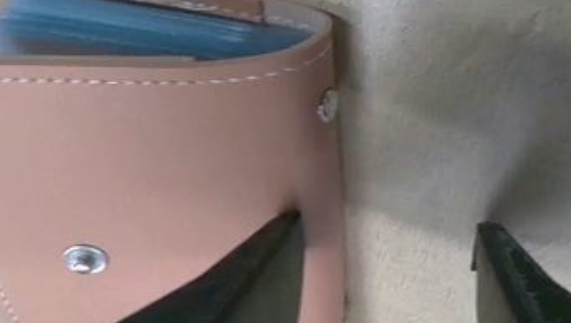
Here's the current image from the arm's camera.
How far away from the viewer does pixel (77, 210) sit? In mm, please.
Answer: It's roughly 154 millimetres from the lens.
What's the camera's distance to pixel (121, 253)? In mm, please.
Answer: That's 161 millimetres.
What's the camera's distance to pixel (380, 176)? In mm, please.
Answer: Estimated at 154 millimetres.
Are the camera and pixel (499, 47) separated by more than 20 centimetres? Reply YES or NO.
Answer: NO
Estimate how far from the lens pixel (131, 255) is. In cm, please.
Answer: It's about 16.2 centimetres away.
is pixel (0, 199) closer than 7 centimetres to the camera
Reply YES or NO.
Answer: NO
